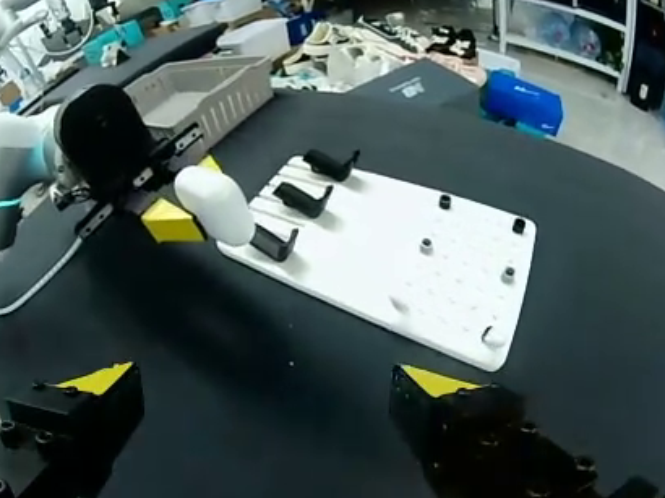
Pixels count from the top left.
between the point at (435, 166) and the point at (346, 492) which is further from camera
the point at (435, 166)
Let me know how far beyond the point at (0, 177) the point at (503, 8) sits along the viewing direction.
approx. 186.6 centimeters
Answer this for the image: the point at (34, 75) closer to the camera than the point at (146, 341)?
no
